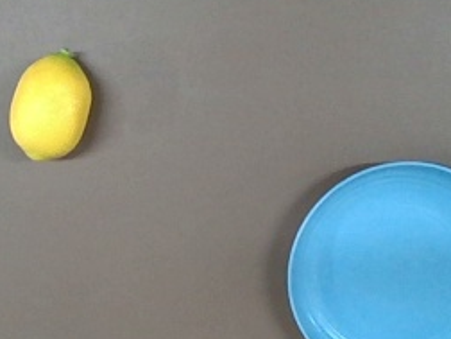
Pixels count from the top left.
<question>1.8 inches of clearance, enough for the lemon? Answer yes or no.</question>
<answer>No.</answer>
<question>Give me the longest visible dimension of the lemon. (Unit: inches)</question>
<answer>Around 3.7 inches long.</answer>
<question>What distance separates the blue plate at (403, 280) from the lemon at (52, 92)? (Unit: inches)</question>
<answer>13.5 inches</answer>
